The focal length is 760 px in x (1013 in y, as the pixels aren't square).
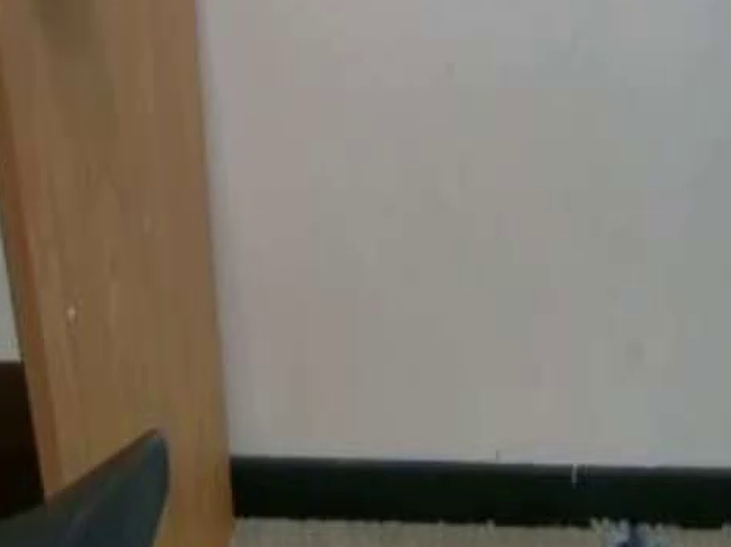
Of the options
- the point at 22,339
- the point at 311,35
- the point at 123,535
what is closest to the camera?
the point at 123,535

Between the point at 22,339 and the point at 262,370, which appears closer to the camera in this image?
the point at 22,339

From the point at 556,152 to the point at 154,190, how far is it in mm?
357

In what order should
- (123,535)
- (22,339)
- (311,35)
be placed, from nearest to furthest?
1. (123,535)
2. (22,339)
3. (311,35)

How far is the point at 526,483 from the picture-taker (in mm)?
790

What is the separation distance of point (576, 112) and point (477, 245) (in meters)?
0.130

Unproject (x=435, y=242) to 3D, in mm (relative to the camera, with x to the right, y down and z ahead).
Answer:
(68, -22, 733)

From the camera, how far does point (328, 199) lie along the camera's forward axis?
0.728m

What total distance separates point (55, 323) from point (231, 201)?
0.322 m

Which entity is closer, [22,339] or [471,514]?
[22,339]

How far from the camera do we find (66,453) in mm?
427

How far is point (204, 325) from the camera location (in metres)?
0.699

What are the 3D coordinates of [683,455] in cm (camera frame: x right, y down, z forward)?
(34.0, 14.5, 78.1)

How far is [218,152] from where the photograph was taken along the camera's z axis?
72.0 centimetres

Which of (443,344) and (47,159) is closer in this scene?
(47,159)

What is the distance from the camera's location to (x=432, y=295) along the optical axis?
74.8cm

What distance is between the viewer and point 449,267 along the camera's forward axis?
2.424 ft

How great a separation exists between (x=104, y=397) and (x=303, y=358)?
0.312m

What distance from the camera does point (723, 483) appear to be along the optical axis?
779 mm

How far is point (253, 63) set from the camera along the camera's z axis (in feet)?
2.290

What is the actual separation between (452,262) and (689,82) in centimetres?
24.9

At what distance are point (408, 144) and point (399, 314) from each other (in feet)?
0.418

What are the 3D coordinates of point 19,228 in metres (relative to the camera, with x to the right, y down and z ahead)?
(-0.172, -0.016, 0.395)
